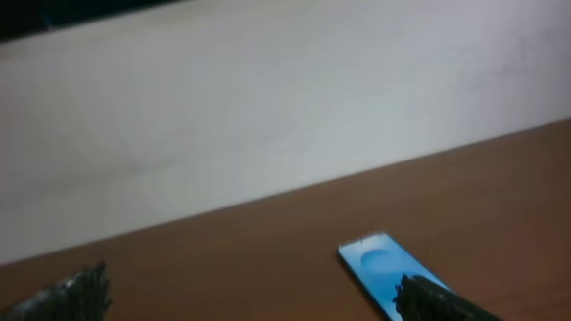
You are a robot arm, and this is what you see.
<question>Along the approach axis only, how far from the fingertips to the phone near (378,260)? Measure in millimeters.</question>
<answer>236 mm.</answer>
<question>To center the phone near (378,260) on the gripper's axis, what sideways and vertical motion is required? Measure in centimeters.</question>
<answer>Right by 14.9 cm; down by 19.4 cm.</answer>
